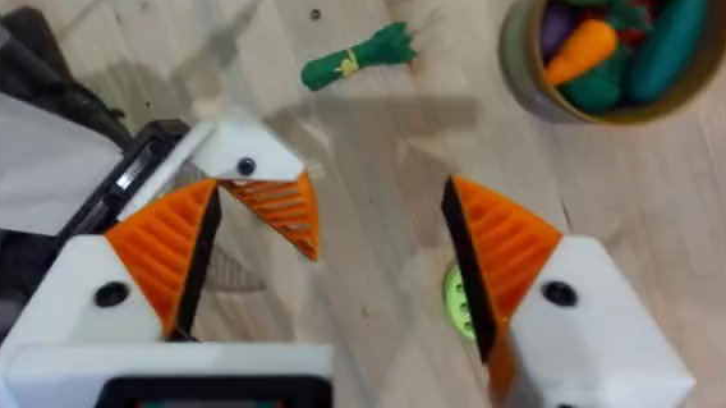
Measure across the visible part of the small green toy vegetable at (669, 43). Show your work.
Actual size ~ 3.1 cm
Opposite edges: (652, 32), (690, 56)
Size in pixels = sqrt((690 - 652)**2 + (56 - 32)**2) = 45 px
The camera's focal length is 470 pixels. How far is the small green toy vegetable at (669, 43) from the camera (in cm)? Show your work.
Distance = focal length * actual size / size in pixels = 470 * 3.1 / 45 = 32.4 cm
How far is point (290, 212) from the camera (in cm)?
27.0
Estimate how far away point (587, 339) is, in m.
0.11
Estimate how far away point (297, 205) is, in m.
0.27
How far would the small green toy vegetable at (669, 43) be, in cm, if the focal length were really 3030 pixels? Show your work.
Distance = focal length * actual size / size in pixels = 3030 * 3.1 / 45 = 208.7 cm
